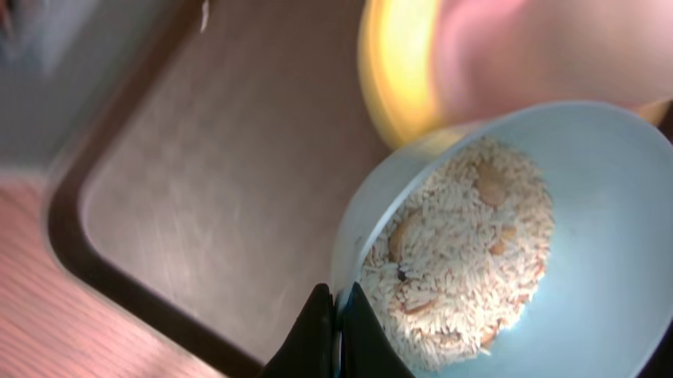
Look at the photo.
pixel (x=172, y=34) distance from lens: 20.4 cm
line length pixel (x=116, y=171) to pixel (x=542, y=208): 23.3 cm
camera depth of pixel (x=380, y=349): 6.5 cm
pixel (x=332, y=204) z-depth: 21.8 cm
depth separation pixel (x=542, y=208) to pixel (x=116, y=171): 7.3 cm
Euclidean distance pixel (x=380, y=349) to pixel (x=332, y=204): 15.5 cm
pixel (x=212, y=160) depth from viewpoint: 21.4 cm
